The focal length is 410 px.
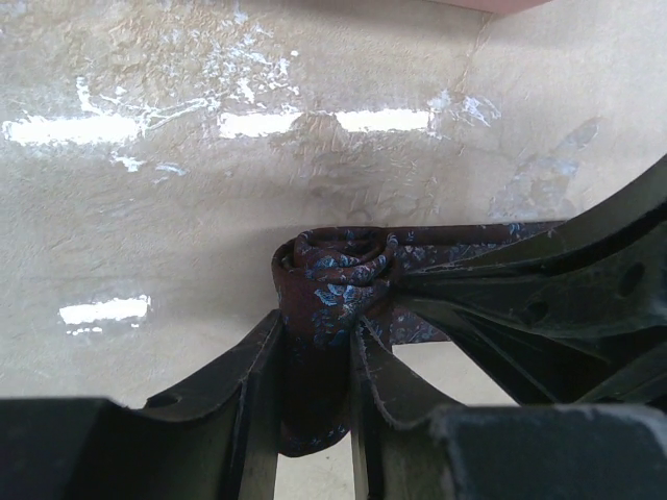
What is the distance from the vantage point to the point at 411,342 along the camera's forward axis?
23.1cm

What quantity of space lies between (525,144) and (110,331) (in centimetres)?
24.0

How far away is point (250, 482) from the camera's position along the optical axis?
8.1cm

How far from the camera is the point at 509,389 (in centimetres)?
15.5

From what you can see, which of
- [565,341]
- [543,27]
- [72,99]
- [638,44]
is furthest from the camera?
[638,44]

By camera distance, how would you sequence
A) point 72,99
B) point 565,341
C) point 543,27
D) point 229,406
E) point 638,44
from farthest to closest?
point 638,44
point 543,27
point 72,99
point 565,341
point 229,406

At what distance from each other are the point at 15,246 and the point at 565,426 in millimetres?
203

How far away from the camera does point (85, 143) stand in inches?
6.52

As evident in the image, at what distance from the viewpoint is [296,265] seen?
0.439ft

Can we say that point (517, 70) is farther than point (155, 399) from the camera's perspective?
Yes

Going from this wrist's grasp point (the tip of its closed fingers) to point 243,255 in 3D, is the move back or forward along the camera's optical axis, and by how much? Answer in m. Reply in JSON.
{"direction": "forward", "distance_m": 0.048}

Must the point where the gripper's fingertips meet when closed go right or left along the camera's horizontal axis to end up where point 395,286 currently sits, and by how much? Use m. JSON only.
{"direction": "right", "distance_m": 0.029}

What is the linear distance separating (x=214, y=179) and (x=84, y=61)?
66 millimetres

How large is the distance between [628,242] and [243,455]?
4.05 inches

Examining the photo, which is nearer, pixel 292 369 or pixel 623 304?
pixel 623 304

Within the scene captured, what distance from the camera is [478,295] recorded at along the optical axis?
0.460ft

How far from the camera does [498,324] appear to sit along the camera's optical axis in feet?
0.482

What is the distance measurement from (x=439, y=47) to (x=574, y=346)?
16.2cm

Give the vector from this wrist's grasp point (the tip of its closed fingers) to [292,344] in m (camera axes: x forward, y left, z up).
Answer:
(-0.024, 0.006, -0.003)

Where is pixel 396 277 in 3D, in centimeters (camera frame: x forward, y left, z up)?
(15.5, -2.1, -0.9)

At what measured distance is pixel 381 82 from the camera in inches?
7.86

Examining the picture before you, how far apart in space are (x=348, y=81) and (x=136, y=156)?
102 mm

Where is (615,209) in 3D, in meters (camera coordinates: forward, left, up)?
(0.109, -0.074, 0.012)

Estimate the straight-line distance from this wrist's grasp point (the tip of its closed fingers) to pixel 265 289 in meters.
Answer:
0.063

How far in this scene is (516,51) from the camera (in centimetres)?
21.9

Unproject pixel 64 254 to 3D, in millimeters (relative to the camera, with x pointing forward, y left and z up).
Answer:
(172, 118, -1)
